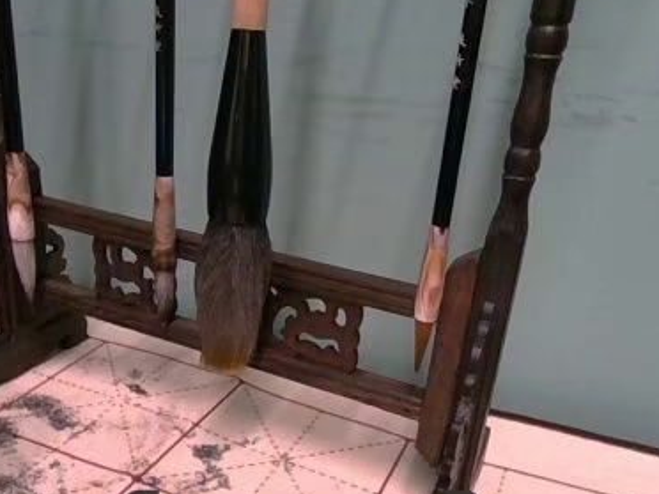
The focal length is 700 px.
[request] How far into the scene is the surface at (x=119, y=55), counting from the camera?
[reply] 0.420m.
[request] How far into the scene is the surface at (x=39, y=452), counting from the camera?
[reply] 0.319m.
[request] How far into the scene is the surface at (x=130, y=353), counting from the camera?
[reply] 0.412m.
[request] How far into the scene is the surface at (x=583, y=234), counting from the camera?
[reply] 0.357m.
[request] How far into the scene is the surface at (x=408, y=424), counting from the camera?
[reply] 0.372m.
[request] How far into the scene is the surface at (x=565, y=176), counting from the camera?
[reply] 0.352m.
